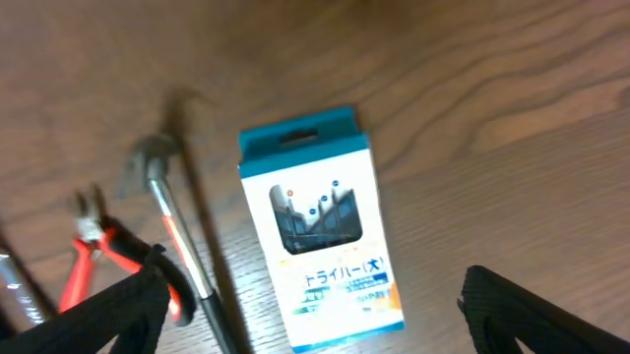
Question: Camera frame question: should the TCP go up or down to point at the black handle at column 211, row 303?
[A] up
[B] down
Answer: B

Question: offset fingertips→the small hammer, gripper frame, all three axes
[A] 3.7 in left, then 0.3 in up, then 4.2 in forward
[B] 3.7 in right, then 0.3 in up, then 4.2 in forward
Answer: A

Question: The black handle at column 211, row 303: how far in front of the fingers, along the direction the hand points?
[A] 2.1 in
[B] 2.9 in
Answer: B

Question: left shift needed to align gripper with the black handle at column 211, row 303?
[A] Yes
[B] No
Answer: A

